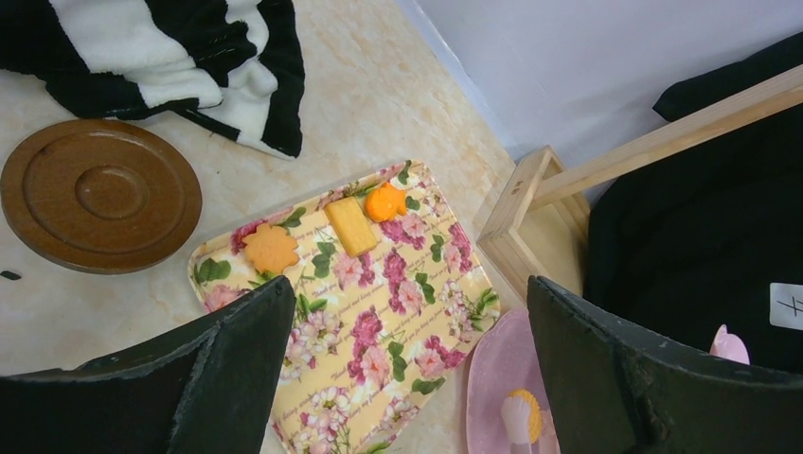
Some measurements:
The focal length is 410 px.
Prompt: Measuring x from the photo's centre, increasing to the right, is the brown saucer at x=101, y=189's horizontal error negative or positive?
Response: negative

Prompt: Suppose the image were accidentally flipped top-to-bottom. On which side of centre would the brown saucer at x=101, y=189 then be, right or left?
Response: left

